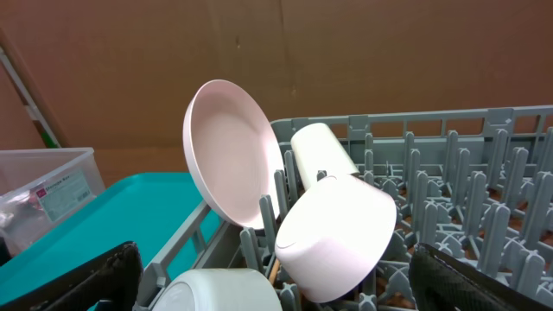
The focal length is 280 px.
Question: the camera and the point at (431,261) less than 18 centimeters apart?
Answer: yes

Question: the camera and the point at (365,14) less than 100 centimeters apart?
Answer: yes

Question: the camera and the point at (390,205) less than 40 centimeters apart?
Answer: yes

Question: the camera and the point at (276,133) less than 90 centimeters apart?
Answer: yes

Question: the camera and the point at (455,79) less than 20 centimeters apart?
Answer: no

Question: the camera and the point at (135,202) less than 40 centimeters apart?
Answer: no

